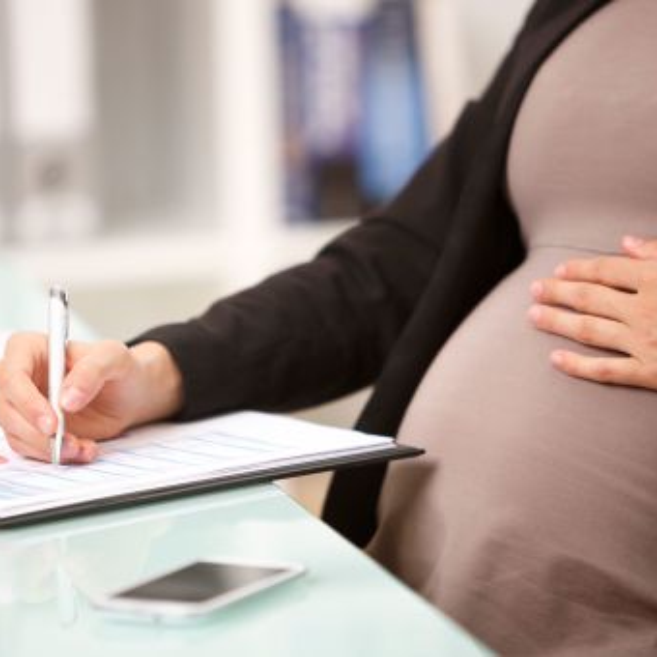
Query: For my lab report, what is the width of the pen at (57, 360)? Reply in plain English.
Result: The physical width of the pen at (57, 360) comes out to 1cm.
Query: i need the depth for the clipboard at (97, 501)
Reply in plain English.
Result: Seen from the camera, the clipboard at (97, 501) lies at a depth of 130cm.
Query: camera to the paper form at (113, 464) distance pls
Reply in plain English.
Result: The estimated depth of the paper form at (113, 464) from the camera is 140cm.
